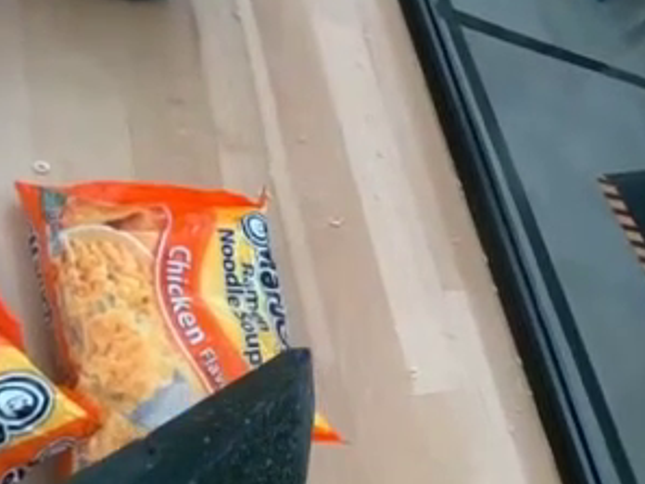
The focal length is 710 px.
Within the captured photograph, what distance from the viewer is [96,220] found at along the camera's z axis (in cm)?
30.2

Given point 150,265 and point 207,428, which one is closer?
point 207,428

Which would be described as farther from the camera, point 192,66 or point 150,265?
point 192,66

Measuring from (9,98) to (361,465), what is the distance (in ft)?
0.801

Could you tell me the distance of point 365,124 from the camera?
0.486 metres

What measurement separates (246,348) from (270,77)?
0.728ft

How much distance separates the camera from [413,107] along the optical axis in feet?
1.723

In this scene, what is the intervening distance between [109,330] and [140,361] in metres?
0.016

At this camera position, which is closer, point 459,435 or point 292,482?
point 292,482

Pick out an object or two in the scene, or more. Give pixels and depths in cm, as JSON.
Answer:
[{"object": "orange packet", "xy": [161, 300], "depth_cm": 28.8}]

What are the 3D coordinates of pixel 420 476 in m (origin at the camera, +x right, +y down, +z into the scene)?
(0.053, 0.126, 0.371)

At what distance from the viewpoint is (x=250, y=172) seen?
1.352 ft

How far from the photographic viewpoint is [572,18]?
2690mm

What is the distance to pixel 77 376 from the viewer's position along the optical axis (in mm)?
268

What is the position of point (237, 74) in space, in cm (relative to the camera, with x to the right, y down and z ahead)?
(-4.9, -10.1, 44.6)

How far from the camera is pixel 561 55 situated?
247.6cm

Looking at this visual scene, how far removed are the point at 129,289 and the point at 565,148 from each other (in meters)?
2.109

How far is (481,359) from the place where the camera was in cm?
43.7
